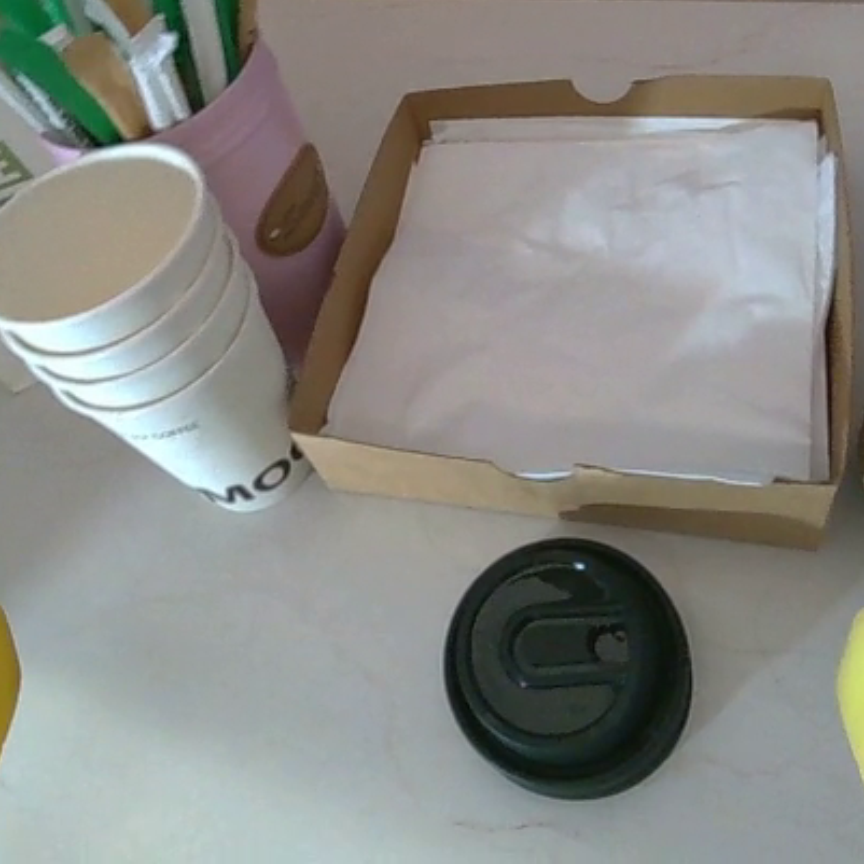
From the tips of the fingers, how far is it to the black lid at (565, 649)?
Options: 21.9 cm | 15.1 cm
21.9 cm
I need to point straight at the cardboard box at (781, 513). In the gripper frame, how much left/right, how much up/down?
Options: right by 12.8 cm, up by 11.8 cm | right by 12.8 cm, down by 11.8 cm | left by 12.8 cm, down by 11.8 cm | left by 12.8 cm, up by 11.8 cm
right by 12.8 cm, down by 11.8 cm
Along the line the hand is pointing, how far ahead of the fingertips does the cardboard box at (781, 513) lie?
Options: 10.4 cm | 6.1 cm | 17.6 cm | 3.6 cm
17.6 cm
